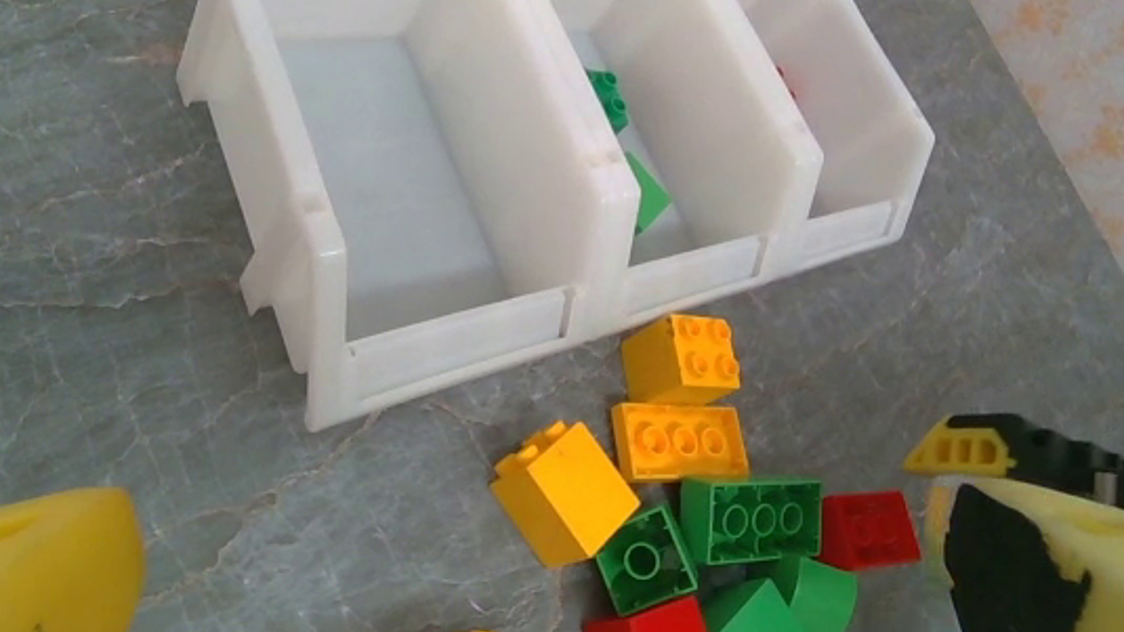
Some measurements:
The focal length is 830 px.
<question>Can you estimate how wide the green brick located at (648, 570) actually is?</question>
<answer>The green brick located at (648, 570): about 3cm.</answer>
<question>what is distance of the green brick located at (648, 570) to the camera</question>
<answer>Estimated at 31cm.</answer>
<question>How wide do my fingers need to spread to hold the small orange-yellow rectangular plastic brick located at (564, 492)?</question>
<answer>My estimate is 4cm.</answer>
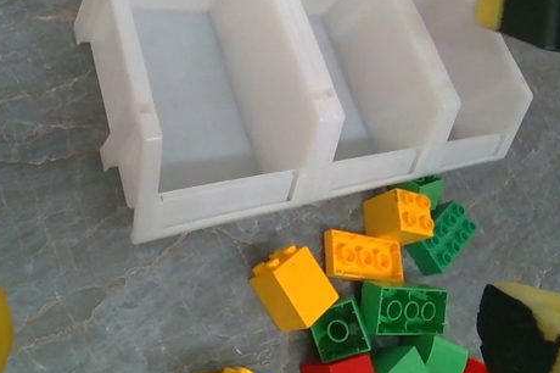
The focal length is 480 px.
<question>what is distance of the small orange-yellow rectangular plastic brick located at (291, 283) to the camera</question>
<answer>Estimated at 29cm.</answer>
